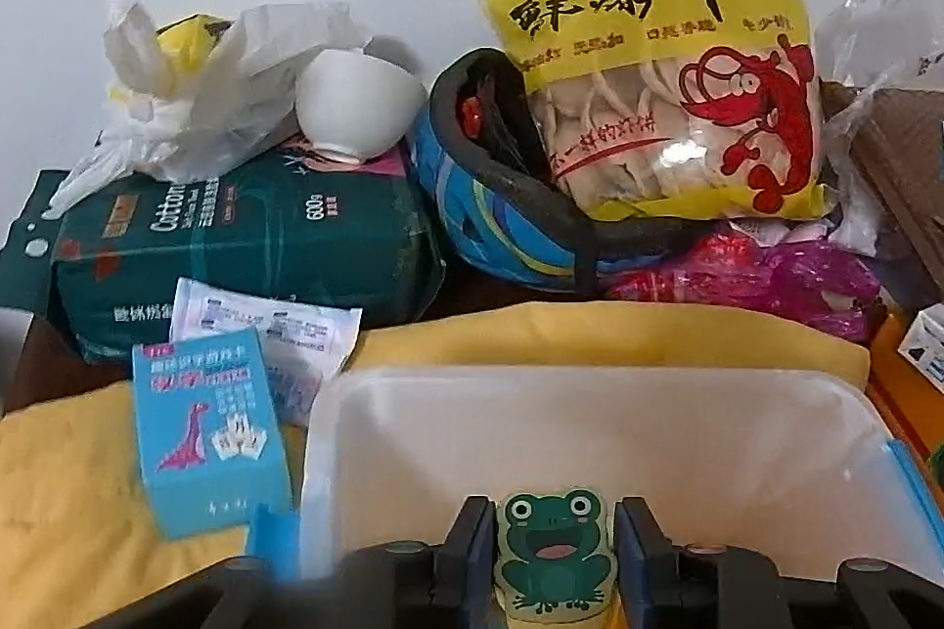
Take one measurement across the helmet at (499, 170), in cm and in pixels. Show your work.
Physical size ≈ 18.9 cm
Edges: (424, 106), (618, 272)
Size in the image = sqrt((618 - 424)^2 + (272 - 106)^2) = 255 px
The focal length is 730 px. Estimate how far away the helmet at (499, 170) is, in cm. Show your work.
Depth = focal length * physical size / size in the image = 730 * 18.9 / 255 = 54.1 cm
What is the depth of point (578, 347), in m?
0.479
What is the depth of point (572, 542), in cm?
13.4
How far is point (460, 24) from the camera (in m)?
0.564
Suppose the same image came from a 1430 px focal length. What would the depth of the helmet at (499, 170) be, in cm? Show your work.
Depth = focal length * physical size / size in the image = 1430 * 18.9 / 255 = 106.0 cm
